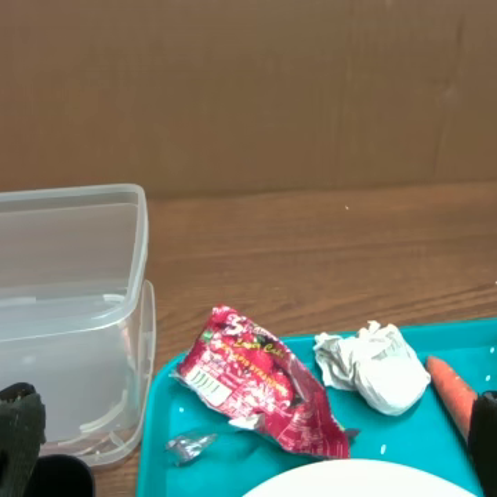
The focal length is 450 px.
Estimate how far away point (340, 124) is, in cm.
59.9
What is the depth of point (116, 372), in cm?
25.7
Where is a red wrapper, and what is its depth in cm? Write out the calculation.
Pixel: (249, 378)
Opposite edges: (196, 342), (347, 436)
Apparent size = sqrt((347 - 196)^2 + (436 - 342)^2) = 178 px
Physical size: about 12.0 cm
Distance from the camera = focal length * physical size / apparent size = 450 * 12.0 / 178 = 30.3 cm
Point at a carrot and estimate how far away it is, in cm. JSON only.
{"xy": [457, 395], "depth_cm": 28.7}
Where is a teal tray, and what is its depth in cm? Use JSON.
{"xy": [412, 439], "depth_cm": 27.7}
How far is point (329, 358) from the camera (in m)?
0.316
